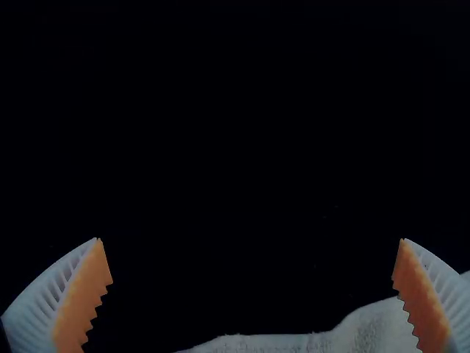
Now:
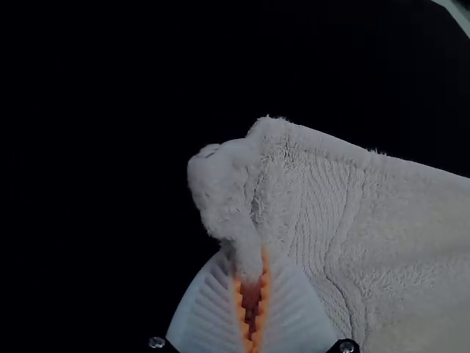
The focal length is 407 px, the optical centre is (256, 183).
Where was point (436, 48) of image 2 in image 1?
out of view
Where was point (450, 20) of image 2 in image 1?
out of view
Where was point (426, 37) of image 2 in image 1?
out of view
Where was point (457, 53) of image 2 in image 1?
out of view
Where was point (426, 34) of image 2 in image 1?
out of view
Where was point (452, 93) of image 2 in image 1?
out of view
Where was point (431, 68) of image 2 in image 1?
out of view
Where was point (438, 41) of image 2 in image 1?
out of view
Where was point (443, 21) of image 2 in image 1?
out of view
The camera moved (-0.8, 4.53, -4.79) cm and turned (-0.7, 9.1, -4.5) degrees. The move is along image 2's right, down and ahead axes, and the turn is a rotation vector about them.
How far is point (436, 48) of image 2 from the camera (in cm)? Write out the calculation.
In image 1: out of view, so can't triangulate
Estimated depth ≈ 56.2 cm
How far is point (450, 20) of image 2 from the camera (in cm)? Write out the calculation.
In image 1: out of view, so can't triangulate
Estimated depth ≈ 71.8 cm
